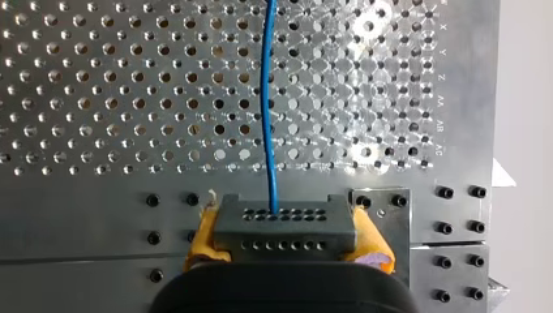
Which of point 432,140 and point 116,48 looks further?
point 432,140

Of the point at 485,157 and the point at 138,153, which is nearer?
the point at 138,153

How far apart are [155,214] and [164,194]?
0.68 inches

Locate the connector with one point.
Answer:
(281, 221)

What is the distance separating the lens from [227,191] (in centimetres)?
31.6

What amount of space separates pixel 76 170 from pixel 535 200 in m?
0.421

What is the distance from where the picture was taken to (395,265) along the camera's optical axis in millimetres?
333

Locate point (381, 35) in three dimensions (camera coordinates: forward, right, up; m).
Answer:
(0.317, 0.083, 0.106)

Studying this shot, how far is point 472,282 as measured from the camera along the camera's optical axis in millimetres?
346

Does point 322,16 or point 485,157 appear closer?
point 322,16

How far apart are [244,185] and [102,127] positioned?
0.117m

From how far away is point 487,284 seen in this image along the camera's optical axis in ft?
1.137

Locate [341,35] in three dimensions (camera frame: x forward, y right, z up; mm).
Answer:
(313, 50, 105)

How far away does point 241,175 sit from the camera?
31.6 cm

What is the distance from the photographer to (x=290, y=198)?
323 mm

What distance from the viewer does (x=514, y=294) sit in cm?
40.0

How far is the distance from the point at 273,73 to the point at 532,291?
344 mm

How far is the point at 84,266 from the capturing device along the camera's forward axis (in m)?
0.310
